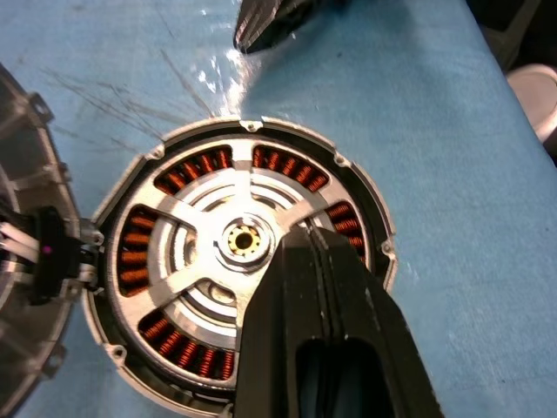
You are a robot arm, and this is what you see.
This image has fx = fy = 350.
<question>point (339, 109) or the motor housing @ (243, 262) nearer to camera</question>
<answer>motor housing @ (243, 262)</answer>
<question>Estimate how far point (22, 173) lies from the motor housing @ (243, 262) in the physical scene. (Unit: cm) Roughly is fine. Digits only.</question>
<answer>6</answer>
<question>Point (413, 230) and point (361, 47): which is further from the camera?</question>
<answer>point (361, 47)</answer>
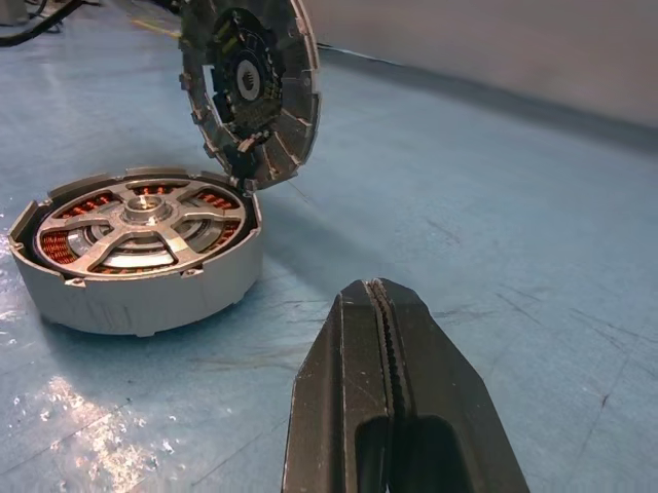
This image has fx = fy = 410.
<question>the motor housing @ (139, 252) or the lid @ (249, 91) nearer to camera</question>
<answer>motor housing</answer>
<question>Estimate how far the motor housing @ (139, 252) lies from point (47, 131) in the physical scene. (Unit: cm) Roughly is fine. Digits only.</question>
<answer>24</answer>
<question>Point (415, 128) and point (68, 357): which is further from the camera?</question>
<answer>point (415, 128)</answer>
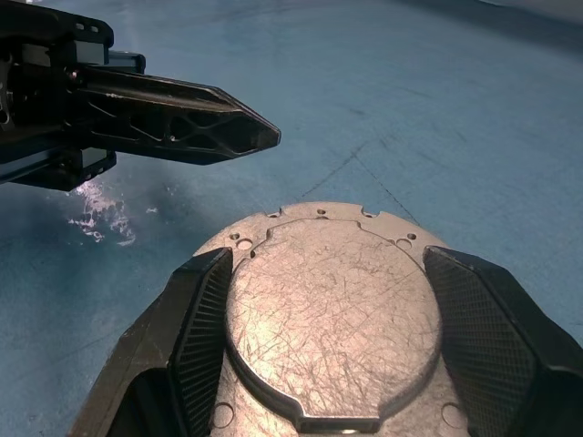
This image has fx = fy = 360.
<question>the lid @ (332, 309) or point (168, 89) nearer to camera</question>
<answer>lid @ (332, 309)</answer>
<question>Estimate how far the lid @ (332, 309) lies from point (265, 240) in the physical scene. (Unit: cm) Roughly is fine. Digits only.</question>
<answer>3</answer>
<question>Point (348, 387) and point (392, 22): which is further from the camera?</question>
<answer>point (392, 22)</answer>
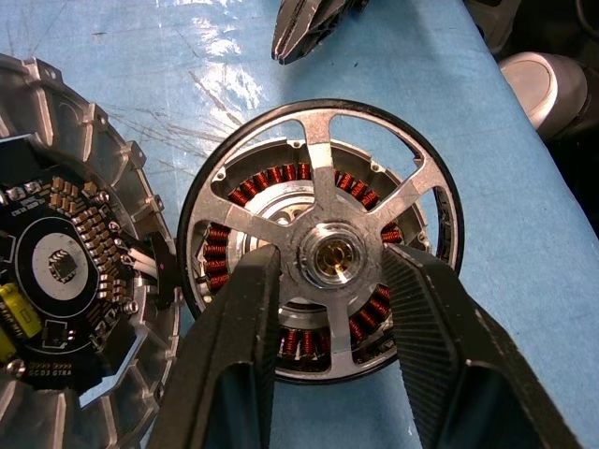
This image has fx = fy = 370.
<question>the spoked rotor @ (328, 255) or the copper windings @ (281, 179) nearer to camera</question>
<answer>spoked rotor</answer>
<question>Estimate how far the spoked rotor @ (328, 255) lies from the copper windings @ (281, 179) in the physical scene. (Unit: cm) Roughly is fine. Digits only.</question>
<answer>4</answer>
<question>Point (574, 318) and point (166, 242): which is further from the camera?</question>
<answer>point (574, 318)</answer>
